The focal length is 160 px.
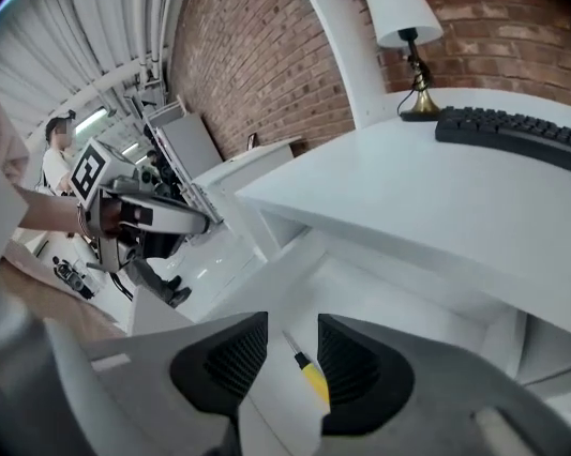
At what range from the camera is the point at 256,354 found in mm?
81

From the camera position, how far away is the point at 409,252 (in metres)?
0.065

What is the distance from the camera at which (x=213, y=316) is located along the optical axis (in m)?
0.223

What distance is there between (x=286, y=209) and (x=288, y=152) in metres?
0.858

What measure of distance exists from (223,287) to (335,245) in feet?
3.846

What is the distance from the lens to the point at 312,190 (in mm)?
144

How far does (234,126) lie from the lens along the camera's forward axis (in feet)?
4.685

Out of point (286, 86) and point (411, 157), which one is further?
point (286, 86)

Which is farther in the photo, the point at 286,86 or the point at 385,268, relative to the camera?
the point at 286,86

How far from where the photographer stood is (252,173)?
2.635ft

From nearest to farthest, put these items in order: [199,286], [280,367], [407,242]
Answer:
1. [407,242]
2. [280,367]
3. [199,286]

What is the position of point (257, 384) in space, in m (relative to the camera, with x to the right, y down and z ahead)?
(-0.044, 0.230, 0.177)

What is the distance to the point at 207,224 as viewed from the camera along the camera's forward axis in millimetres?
185

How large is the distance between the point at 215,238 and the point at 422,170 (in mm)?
1999

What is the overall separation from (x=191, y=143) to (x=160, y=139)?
1.350 feet

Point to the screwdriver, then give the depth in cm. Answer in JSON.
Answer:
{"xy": [317, 379], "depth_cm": 15.7}

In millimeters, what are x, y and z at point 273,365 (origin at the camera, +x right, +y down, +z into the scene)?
(-20, 205, 195)

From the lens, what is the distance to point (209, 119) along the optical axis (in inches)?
68.02
